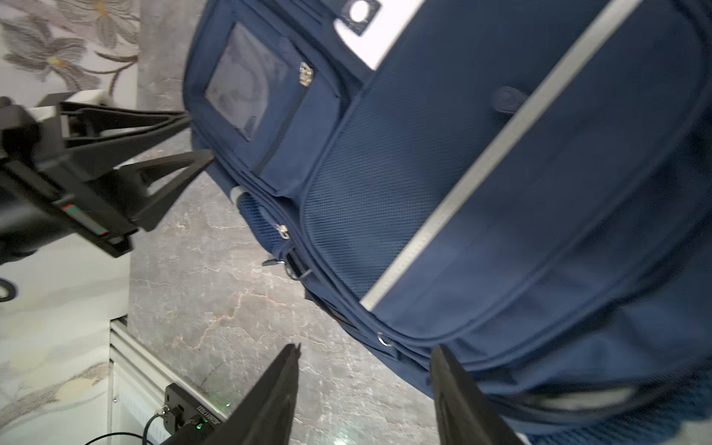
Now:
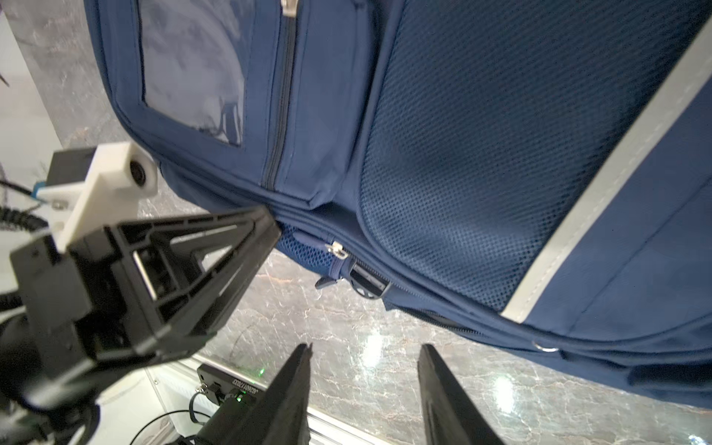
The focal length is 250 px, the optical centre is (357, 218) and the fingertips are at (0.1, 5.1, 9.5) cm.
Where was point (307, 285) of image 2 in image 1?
[298, 311]
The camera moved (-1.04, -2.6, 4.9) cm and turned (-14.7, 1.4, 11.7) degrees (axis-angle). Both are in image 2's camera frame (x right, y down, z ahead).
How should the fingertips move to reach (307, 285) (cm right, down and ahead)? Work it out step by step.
In image 1: (298, 311)
Lens distortion: small, but non-square pixels can throw off triangulation
Estimated depth: about 24.6 cm
Right of the camera: about -5.0 cm
Down from the camera: about 6.1 cm
From the fingertips = (right, down, depth) - fingertips = (-5.0, 6.1, 24.6) - (0.1, 5.1, 9.5) = (-5.1, 1.0, 15.1) cm
Is that point where the fingertips would close? no
